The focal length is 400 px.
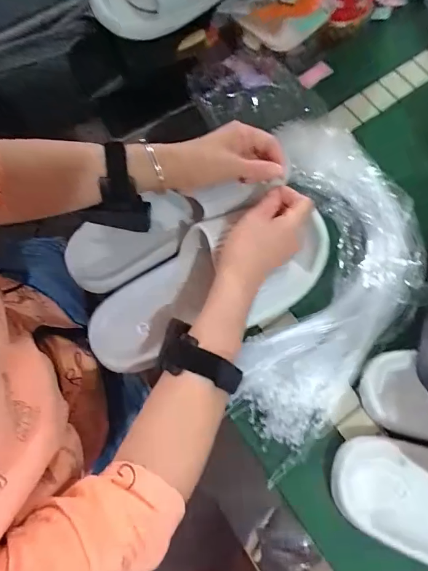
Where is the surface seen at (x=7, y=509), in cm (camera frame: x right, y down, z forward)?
(-12.8, 13.8, 24.6)

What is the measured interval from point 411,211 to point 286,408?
0.841 ft

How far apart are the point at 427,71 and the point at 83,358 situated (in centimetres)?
59.8

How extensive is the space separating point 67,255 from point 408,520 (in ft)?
1.42

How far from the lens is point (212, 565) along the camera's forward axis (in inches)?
40.28

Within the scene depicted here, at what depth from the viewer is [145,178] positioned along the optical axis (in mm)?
406

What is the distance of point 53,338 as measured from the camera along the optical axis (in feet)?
1.45

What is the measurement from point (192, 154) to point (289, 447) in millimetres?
313

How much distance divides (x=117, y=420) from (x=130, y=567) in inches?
9.87

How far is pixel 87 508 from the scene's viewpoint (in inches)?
10.69

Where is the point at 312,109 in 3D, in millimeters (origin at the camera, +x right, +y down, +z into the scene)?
(131, -235, 531)

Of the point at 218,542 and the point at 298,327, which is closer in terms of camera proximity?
the point at 298,327

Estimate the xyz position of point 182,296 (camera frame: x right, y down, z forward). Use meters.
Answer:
(-0.035, 0.012, 0.443)

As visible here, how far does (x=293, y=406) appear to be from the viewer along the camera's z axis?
0.40 meters

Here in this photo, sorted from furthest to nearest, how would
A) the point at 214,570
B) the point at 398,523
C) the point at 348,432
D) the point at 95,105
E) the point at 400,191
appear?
the point at 214,570 > the point at 95,105 > the point at 400,191 > the point at 348,432 > the point at 398,523

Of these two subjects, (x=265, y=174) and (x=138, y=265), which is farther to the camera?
(x=138, y=265)

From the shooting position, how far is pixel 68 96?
1.666 feet

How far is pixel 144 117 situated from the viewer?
53.7cm

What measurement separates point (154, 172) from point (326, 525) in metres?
0.39

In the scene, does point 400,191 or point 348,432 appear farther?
point 400,191

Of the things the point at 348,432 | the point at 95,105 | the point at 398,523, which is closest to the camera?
the point at 398,523

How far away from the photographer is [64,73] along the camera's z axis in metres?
0.47

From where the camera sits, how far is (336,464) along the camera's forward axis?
38.4cm
